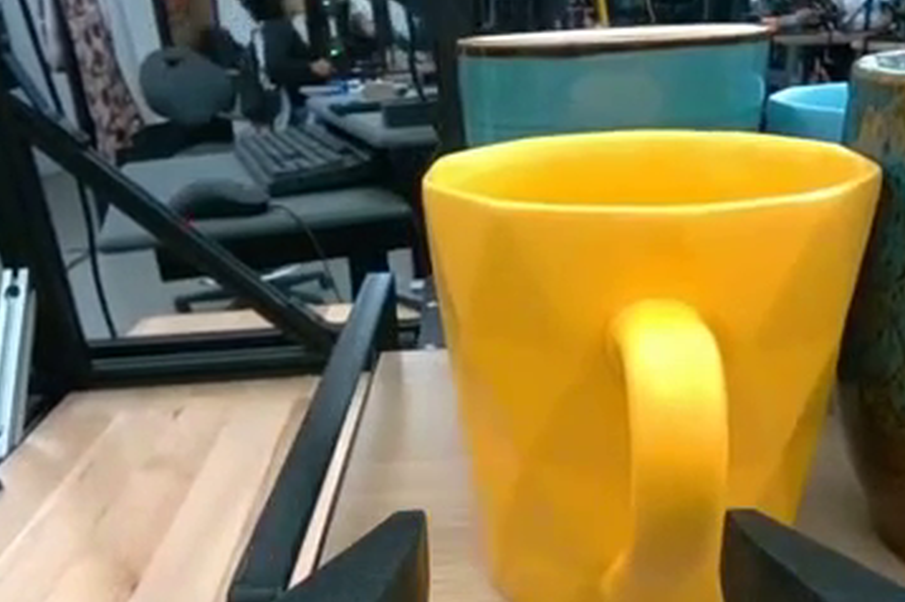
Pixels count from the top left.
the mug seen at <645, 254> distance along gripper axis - 36 millimetres
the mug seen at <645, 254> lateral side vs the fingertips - Right
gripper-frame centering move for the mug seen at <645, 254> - 12 millimetres to the right / 31 millimetres up
